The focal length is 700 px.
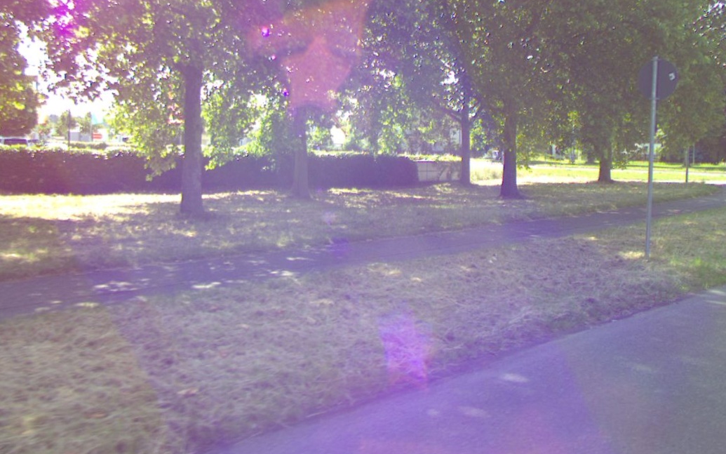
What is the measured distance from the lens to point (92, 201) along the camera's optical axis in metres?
22.7

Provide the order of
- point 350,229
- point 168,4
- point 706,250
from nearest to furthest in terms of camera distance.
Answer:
point 706,250 < point 168,4 < point 350,229

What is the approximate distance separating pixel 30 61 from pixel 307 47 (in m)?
8.25

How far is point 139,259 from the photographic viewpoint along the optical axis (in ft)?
32.3

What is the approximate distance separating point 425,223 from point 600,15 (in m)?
9.86

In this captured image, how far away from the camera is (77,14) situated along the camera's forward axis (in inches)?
423

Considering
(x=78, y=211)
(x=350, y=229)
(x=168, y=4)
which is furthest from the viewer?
(x=78, y=211)

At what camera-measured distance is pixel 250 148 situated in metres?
31.9

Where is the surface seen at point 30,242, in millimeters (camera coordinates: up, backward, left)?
(-260, -11088, 5453)

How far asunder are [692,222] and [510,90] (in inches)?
311

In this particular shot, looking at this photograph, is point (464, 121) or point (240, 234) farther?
point (464, 121)

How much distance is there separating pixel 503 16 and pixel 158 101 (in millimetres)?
13098

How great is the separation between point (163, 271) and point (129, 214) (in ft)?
31.5

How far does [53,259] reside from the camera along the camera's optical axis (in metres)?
9.56

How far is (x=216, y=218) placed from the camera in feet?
54.5

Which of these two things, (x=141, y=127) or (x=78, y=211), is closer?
(x=78, y=211)

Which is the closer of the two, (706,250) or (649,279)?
(649,279)

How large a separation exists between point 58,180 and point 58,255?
19135 mm

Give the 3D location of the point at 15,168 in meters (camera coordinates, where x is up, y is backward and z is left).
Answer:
(2.17, -26.32, 13.71)

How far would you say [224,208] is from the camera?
2086 cm

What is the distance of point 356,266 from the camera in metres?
9.22

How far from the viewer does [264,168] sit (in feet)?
99.6

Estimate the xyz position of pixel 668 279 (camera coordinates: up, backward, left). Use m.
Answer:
(-0.57, -8.68, -3.58)
